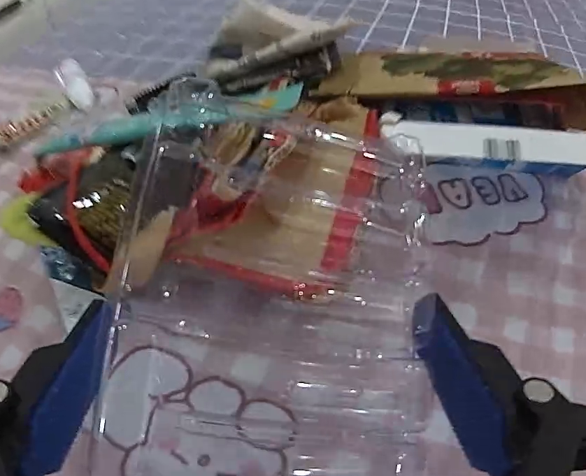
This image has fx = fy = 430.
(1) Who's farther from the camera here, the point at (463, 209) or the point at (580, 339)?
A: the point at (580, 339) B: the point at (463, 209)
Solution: B
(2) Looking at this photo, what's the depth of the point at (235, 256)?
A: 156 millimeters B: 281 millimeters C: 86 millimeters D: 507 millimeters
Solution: A
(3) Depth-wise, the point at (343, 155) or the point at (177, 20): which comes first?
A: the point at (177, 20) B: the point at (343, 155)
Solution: B
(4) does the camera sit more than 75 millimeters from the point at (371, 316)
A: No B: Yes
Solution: B
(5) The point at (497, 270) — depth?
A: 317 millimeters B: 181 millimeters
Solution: B
